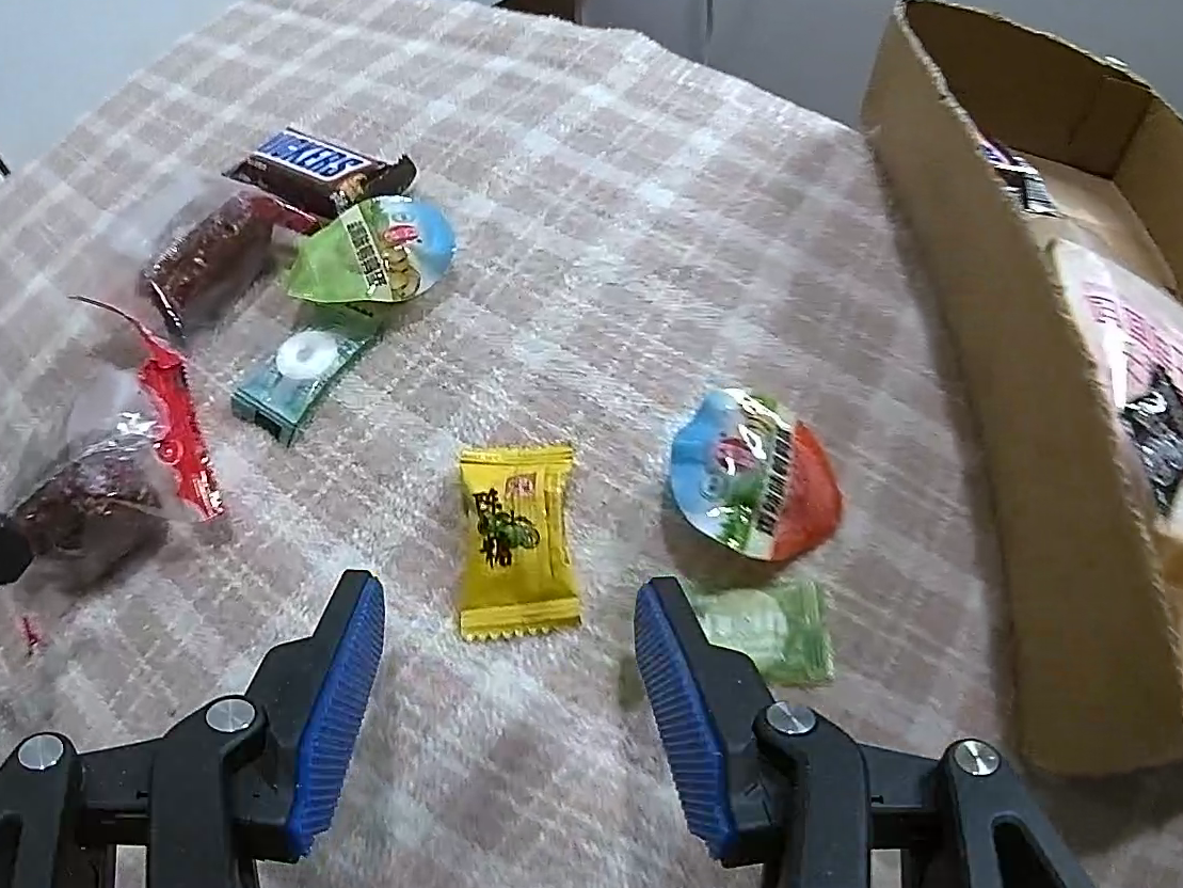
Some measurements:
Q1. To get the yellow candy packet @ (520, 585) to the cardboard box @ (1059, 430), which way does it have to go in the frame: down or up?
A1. up

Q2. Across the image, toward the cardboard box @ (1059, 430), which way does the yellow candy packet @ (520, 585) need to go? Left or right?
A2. right

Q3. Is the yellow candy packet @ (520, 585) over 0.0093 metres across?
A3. yep

